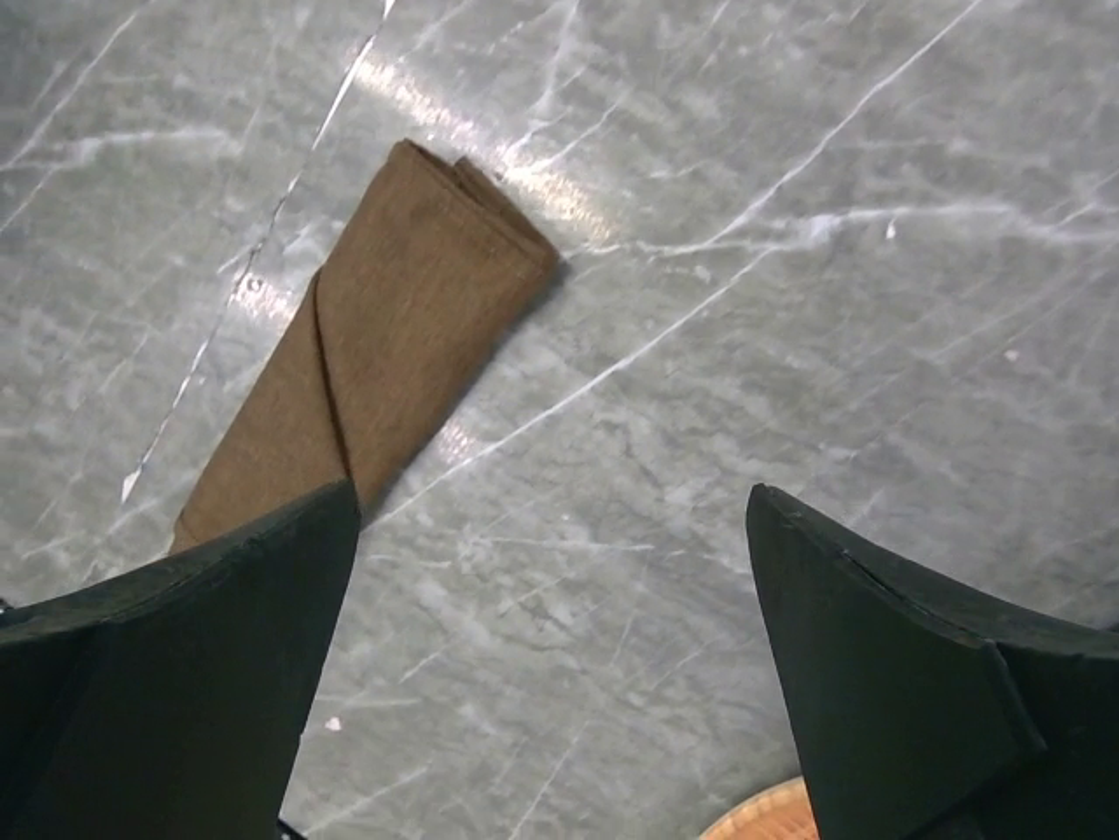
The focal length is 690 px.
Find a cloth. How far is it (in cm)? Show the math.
Pixel: (437, 263)
Opposite edges: (285, 333), (436, 428)
Apparent size = sqrt((436 - 285)**2 + (428 - 333)**2) = 178 px
Physical size ~ 8.6 cm
Distance = focal length * physical size / apparent size = 690 * 8.6 / 178 = 33.3 cm
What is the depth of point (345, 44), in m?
0.338
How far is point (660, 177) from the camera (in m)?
0.320
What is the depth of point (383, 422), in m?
0.333
